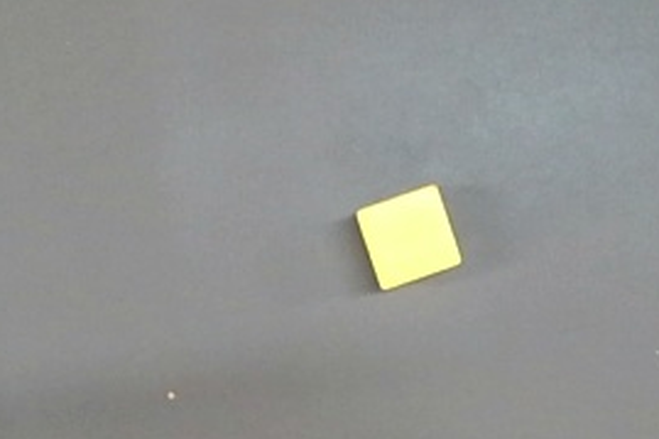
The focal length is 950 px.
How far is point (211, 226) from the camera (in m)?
0.592
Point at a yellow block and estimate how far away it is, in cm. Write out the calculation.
Position in the image: (407, 234)
Opposite edges: (395, 196), (421, 275)
Apparent size = √((421 - 395)² + (275 - 196)²) = 83 px
Real size ≈ 4.8 cm
Depth = focal length × real size / apparent size = 950 × 4.8 / 83 = 54.9 cm
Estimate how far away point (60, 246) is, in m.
0.595
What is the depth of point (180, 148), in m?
0.586
